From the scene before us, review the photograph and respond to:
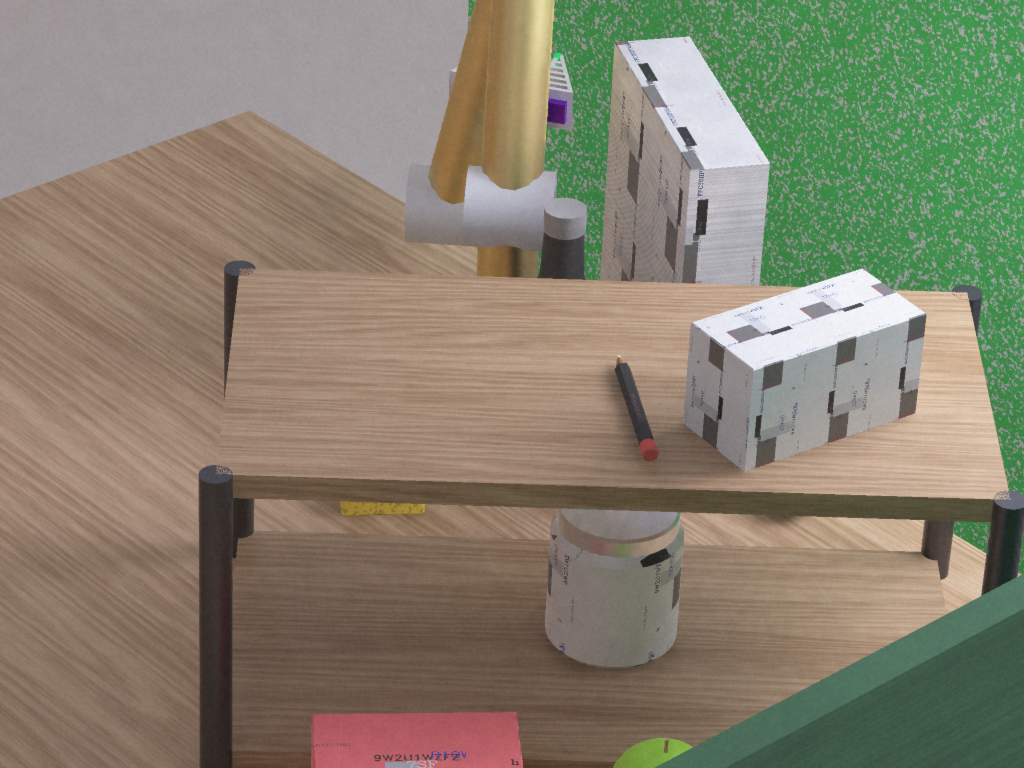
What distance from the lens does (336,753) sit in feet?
7.674

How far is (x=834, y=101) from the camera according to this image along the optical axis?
3044 mm

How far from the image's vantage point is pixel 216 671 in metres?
2.386

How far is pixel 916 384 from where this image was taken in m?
2.399

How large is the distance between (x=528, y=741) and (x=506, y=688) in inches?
2.33

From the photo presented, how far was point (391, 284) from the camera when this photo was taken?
2526 mm

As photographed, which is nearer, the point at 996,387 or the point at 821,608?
the point at 821,608

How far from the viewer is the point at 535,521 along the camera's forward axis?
2.704 m

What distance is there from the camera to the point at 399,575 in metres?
2.609

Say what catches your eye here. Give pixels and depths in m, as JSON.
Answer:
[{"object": "pencil", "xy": [636, 410], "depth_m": 2.385}, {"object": "box", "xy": [803, 369], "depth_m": 2.332}]

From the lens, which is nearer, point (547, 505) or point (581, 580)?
point (547, 505)

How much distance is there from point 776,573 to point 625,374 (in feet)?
0.901

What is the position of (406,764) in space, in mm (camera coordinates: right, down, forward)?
(-66, 237, 2332)

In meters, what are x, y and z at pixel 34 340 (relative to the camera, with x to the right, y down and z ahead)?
(-0.368, -0.033, 2.888)

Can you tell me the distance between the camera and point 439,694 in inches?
98.16

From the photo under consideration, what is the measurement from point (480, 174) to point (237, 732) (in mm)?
481

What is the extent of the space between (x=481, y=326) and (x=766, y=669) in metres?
0.304

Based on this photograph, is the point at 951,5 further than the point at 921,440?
Yes
